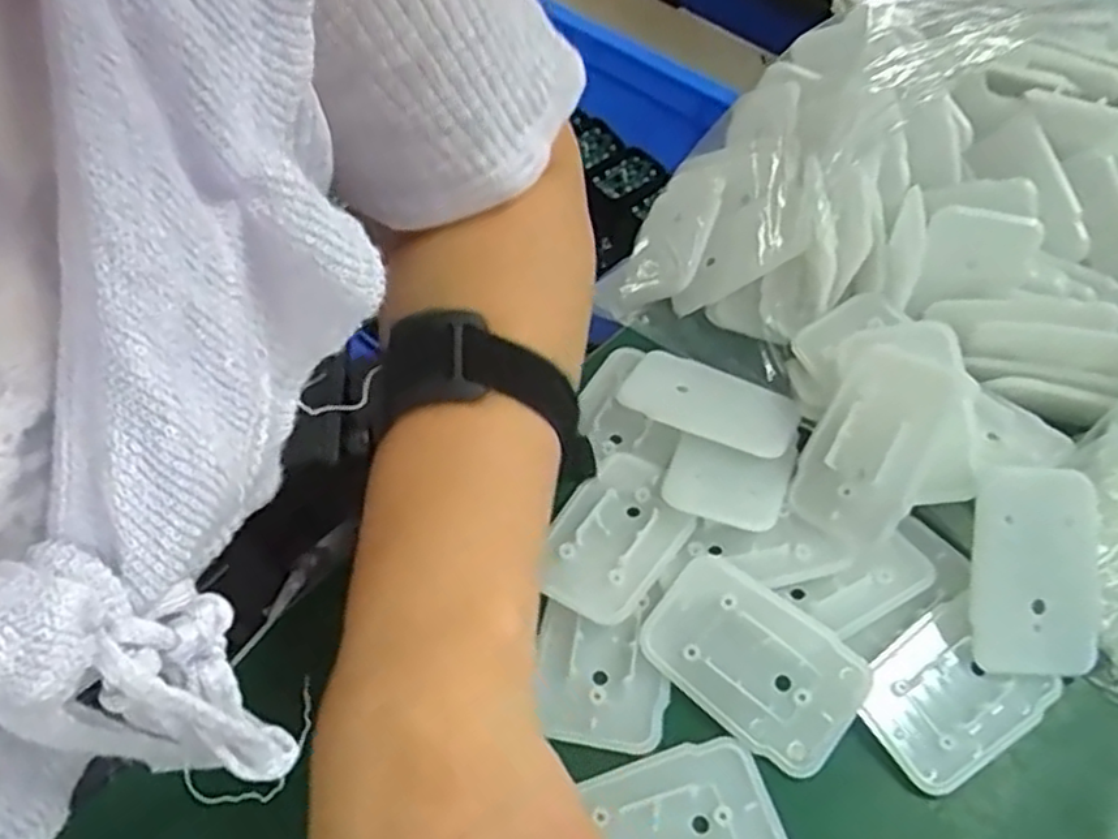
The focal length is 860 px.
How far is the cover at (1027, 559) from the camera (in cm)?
28.7
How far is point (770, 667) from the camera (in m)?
0.278
